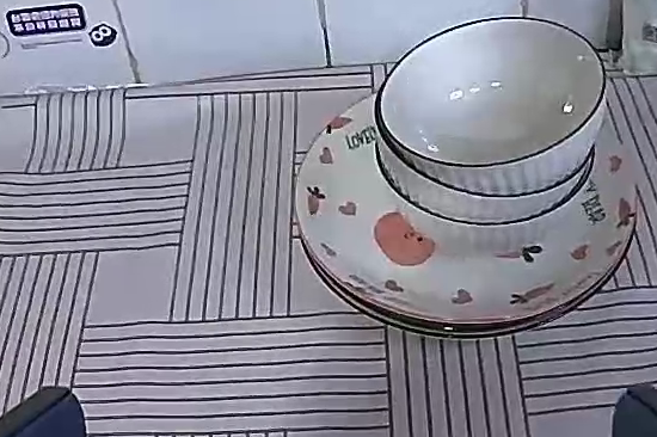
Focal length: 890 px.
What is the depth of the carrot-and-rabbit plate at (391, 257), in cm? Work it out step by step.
Actual size ≈ 19.5 cm
Edge pixels: (296, 207), (633, 235)
Size in pixels = √((633 − 296)² + (235 − 207)²) = 338 px
Distance from the camera = focal length × actual size / size in pixels = 890 × 19.5 / 338 = 51.3 cm
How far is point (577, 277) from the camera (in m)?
0.48
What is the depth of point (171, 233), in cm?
58.2
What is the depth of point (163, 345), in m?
0.52
